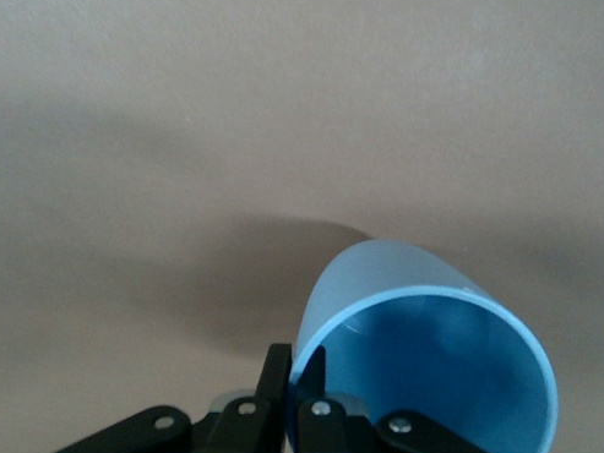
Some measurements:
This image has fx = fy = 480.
Is the blue cup at pixel (433,359) more than 6 inches from where the picture was taken?
yes
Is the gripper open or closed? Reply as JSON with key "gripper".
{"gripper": "closed"}
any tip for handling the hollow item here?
pinch the rim gently, don't crush it
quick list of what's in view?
blue cup, black gripper fingers, plain beige surface
Between the point at (218,374) and the blue cup at pixel (433,359), what's the distance?
4.8 inches
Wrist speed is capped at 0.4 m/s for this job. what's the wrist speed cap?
0.4 m/s
